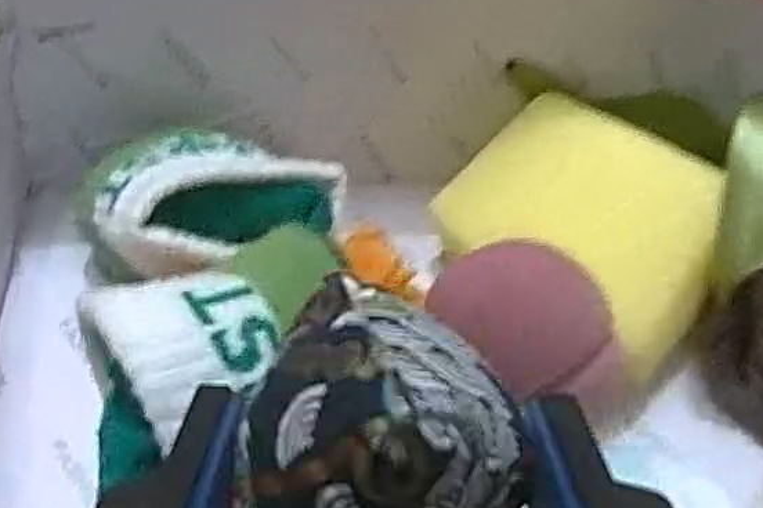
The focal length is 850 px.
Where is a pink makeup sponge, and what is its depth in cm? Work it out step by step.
Pixel: (525, 316)
Edge pixels: (469, 253), (604, 390)
Apparent size = sqrt((604 - 469)^2 + (390 - 253)^2) = 192 px
Physical size ≈ 3.9 cm
Distance from the camera = focal length * physical size / apparent size = 850 * 3.9 / 192 = 17.3 cm
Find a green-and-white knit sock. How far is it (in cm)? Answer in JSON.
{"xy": [174, 344], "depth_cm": 12.9}
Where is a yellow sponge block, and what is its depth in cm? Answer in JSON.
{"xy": [585, 204], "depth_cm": 20.3}
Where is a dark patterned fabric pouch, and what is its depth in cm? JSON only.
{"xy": [379, 447], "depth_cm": 9.4}
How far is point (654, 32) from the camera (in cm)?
22.6
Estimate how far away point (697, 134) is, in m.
0.248
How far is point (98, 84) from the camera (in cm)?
21.2
